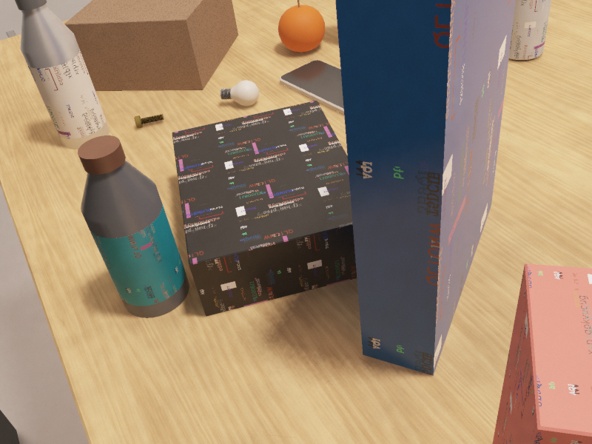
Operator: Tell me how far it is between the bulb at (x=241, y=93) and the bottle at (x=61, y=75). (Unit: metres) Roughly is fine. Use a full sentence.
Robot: The direct distance between the bulb at (x=241, y=93) and the bottle at (x=61, y=75) works out to 0.20 m.
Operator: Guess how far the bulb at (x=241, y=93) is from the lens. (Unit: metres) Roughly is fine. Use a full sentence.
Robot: Looking through the camera, the bulb at (x=241, y=93) is about 0.73 m away.
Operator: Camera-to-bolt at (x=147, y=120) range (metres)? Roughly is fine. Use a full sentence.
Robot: The distance between the lens and the bolt at (x=147, y=120) is 0.73 m.
